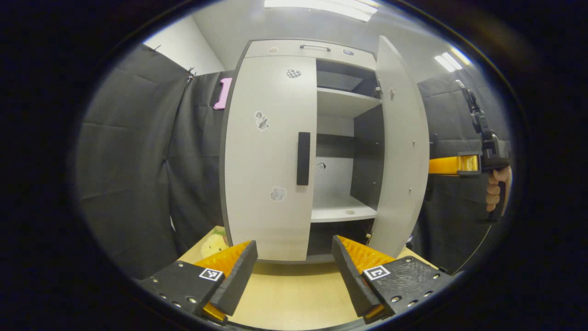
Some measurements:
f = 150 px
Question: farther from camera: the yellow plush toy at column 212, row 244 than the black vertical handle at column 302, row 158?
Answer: Yes.

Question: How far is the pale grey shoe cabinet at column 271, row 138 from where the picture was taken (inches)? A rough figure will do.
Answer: 15 inches.

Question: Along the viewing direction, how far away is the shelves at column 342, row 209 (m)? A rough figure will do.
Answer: 0.52 meters.

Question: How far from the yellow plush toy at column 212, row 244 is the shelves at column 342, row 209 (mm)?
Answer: 552 millimeters.

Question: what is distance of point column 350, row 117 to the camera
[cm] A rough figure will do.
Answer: 65 centimeters.

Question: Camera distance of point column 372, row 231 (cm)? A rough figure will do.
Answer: 44 centimeters.

